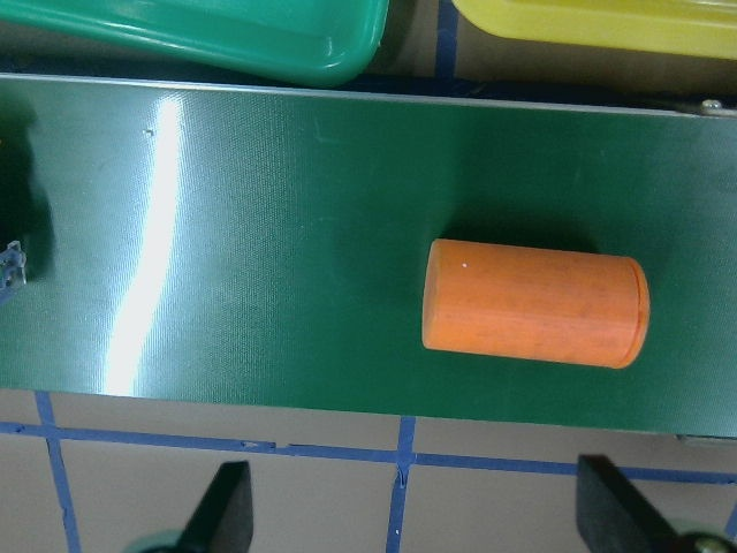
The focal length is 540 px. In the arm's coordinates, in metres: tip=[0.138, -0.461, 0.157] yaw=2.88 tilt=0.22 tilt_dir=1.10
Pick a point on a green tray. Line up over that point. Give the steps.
Green tray: at (316, 43)
Spot straight below the gripper: (405, 336)
Error right in the picture ~ -0.041 m
Error up in the picture ~ 0.131 m
Picture right, in the arm's axes = (cos(yaw), sin(yaw)) = (cos(2.88), sin(2.88)) = (-0.966, 0.259)
Picture up, in the arm's axes = (-sin(yaw), cos(yaw)) = (-0.259, -0.966)
Move = error right * picture right + error up * picture up = -0.041 * (-0.966, 0.259) + 0.131 * (-0.259, -0.966) = (0.006, -0.137) m
Goal = tip + move = (0.138, -0.461) + (0.006, -0.137) = (0.144, -0.598) m
Distance to move = sqrt(0.006**2 + (-0.137)**2) = 0.137 m
Lined up already (within 0.02 m)? 0.137 >= 0.02, so no
